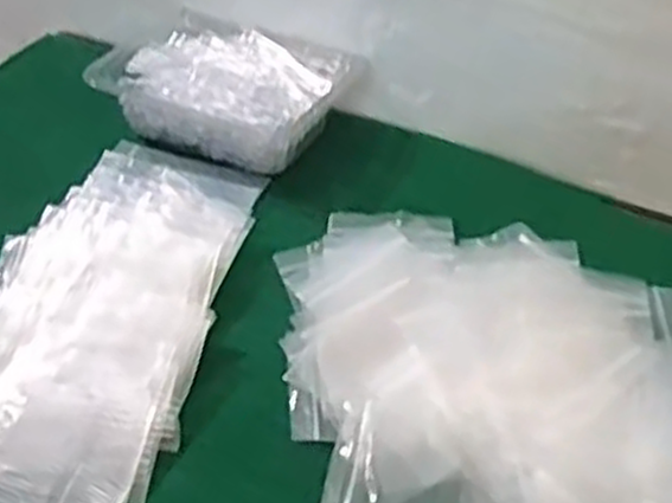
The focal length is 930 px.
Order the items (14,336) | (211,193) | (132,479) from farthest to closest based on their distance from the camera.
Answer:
(211,193) → (14,336) → (132,479)

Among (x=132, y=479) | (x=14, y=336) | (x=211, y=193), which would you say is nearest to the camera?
(x=132, y=479)

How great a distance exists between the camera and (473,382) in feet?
1.667

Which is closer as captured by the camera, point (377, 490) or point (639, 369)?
point (377, 490)

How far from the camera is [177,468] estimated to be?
1.576 ft

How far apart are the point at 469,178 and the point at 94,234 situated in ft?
0.877

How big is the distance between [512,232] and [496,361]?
123 millimetres

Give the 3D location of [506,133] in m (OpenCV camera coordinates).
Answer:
(0.121, -0.084, 0.672)

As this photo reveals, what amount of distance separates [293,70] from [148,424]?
30.8 cm

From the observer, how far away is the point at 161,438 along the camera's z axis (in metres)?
0.484

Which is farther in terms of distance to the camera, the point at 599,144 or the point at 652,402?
the point at 599,144

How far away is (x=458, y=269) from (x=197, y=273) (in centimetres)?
15.6

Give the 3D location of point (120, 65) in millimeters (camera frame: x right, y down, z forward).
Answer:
(-158, -136, 678)

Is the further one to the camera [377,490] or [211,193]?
[211,193]

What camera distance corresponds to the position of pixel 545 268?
55.7cm

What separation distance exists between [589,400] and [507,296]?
3.02 inches

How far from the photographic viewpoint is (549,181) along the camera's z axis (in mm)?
662

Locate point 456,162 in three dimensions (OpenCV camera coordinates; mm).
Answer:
(87, -64, 679)

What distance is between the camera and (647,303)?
55.6 centimetres

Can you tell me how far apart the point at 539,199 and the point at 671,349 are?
0.163 metres

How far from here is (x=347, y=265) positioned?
0.558 m

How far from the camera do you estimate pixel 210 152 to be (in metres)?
0.668

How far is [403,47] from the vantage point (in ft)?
2.250
